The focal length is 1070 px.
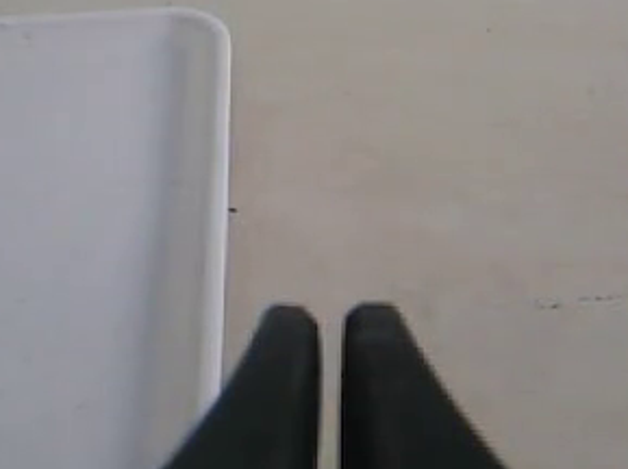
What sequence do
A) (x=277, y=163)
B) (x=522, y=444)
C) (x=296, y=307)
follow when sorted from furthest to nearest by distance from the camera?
1. (x=277, y=163)
2. (x=296, y=307)
3. (x=522, y=444)

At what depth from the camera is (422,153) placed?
402 mm

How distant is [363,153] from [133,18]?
136mm

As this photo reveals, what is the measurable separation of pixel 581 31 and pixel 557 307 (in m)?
0.160

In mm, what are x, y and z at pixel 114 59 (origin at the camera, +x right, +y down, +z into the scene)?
(-85, -74, 453)

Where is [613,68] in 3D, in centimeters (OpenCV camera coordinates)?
(12.4, -6.8, 43.5)

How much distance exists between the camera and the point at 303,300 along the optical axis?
1.156 feet

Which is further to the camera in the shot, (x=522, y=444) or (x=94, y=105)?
(x=94, y=105)

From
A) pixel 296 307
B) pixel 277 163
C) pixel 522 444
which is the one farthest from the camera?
pixel 277 163

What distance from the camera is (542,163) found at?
39.5cm

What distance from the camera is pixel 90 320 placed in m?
0.351

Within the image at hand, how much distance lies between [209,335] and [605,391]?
12.0cm

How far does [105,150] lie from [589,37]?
0.209 m

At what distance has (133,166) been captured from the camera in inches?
15.90

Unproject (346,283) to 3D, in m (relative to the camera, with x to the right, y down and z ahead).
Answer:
(0.011, 0.016, 0.357)

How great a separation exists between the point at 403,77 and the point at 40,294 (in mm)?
170

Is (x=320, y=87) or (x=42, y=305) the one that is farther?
(x=320, y=87)

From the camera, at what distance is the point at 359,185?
1.283ft

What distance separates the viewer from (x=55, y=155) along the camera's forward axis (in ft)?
1.345

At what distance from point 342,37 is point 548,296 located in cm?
16.5

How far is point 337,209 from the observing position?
38.2 cm

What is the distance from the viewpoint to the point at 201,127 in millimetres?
416

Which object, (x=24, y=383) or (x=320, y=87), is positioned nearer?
(x=24, y=383)
